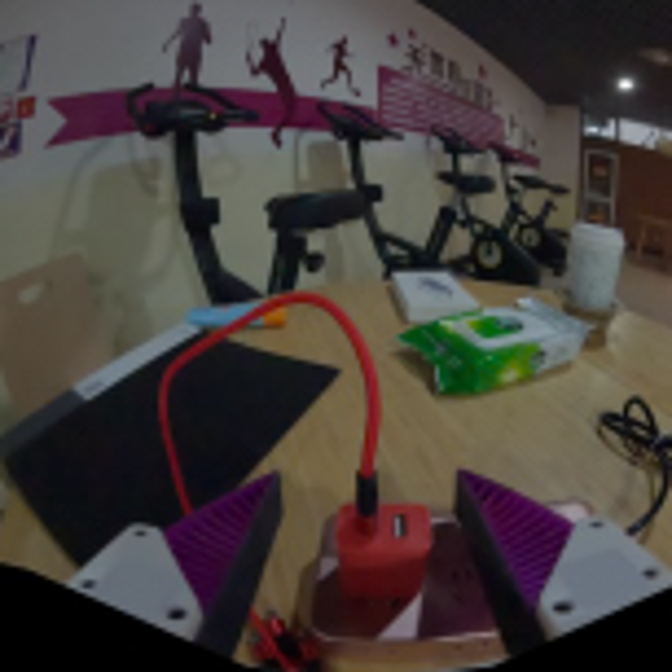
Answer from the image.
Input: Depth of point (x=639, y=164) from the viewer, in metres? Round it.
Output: Approx. 4.74 metres.
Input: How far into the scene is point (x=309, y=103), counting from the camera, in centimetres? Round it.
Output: Approx. 202 centimetres.
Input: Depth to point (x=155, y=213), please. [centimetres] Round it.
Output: Approx. 161 centimetres.
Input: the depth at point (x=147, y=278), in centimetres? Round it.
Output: Approx. 167 centimetres.
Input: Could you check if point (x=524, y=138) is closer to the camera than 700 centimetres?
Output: Yes.
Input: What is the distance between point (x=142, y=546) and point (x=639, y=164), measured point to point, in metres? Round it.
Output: Approx. 7.84 metres.
